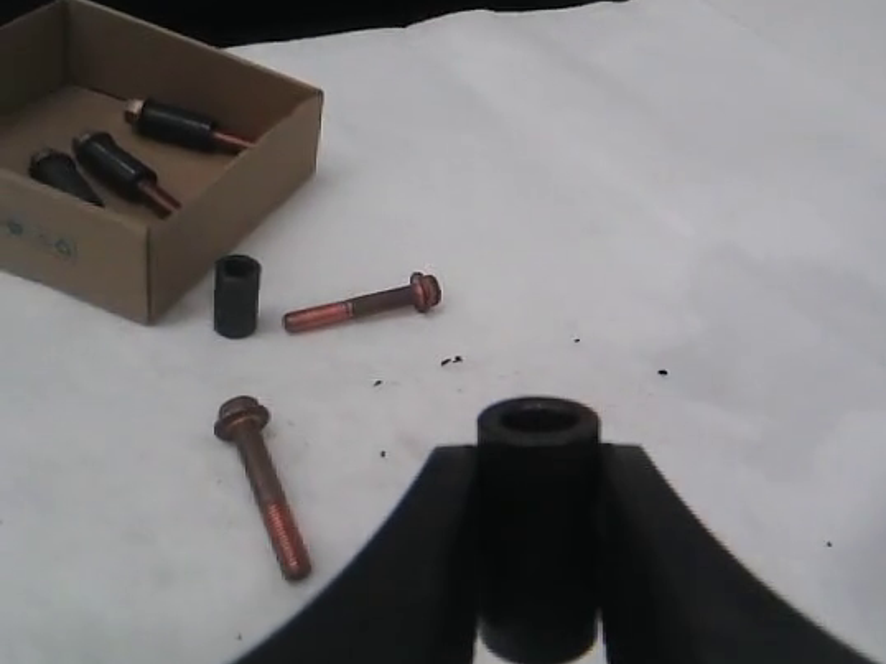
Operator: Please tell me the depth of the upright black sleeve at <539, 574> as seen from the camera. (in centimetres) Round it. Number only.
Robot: 10
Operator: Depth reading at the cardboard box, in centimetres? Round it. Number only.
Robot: 35
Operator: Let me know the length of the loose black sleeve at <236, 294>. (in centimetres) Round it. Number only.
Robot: 4
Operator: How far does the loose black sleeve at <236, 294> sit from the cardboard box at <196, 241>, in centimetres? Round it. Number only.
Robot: 4
